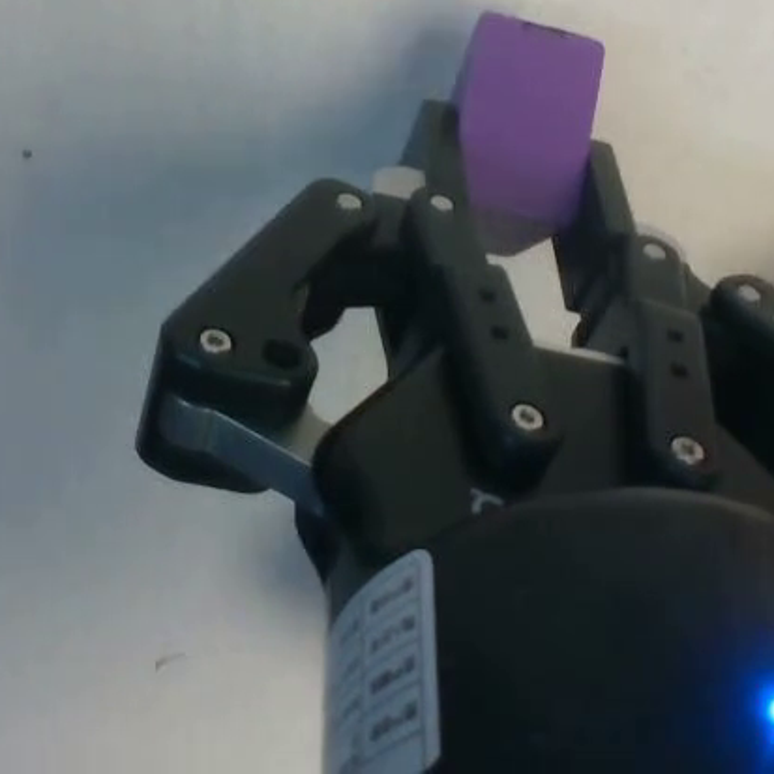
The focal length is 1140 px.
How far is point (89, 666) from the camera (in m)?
0.44
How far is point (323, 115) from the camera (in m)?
0.29
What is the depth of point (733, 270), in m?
0.32
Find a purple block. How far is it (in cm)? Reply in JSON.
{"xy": [529, 75], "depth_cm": 22.7}
